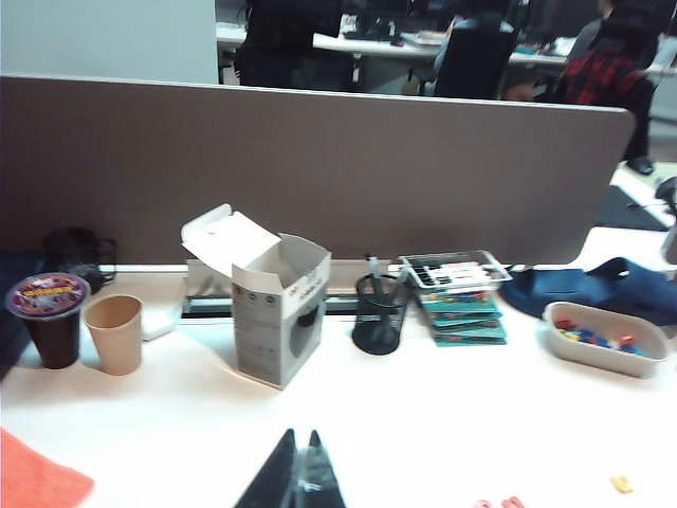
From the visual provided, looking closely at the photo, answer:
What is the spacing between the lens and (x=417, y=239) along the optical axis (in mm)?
937

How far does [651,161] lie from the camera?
1679mm

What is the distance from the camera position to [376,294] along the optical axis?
0.743m

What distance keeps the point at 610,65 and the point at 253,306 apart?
1.893 m

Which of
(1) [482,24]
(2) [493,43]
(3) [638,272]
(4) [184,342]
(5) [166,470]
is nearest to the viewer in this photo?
(5) [166,470]

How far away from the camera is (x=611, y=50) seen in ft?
6.378

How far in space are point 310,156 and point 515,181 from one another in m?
0.385

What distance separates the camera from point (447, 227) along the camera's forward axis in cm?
93.0

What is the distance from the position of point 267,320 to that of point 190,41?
133.6cm

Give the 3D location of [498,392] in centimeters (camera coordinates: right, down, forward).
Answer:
(22.5, 20.4, 71.8)

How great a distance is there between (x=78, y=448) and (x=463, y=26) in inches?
115.86

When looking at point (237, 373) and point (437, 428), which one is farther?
point (237, 373)

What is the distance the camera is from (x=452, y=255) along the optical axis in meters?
0.891

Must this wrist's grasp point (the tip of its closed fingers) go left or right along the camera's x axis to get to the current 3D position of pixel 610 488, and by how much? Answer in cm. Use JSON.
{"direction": "right", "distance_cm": 33.4}

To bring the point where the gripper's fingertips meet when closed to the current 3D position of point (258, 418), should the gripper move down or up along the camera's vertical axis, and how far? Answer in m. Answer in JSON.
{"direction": "down", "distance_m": 0.178}

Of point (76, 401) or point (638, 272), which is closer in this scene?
point (76, 401)

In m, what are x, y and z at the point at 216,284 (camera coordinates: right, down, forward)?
(-0.240, 0.053, 0.877)

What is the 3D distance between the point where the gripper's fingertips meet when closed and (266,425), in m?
0.572

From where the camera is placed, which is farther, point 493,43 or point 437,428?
point 493,43

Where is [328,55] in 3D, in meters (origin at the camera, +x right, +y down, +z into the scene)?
(-0.087, -0.905, 2.181)

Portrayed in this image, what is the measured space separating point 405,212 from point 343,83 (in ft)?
5.117

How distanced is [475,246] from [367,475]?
1.741 feet

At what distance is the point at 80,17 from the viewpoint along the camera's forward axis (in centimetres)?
142.0

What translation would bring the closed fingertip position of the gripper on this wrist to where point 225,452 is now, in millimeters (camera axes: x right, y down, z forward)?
(-139, 203, 494)

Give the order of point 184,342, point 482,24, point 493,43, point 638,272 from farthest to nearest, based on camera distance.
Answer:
point 482,24
point 493,43
point 638,272
point 184,342

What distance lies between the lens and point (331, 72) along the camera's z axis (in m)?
2.220

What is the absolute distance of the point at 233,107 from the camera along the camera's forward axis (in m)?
0.763
